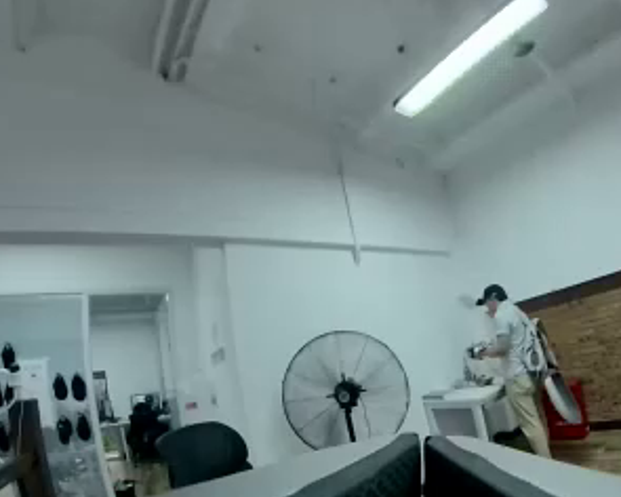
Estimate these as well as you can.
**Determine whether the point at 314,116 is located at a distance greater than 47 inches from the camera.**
yep

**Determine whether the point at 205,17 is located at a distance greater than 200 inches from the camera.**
nope

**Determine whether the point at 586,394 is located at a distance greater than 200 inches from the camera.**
nope

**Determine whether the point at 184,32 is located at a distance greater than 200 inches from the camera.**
nope

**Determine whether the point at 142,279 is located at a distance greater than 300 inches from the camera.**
nope

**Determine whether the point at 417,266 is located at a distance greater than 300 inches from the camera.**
nope

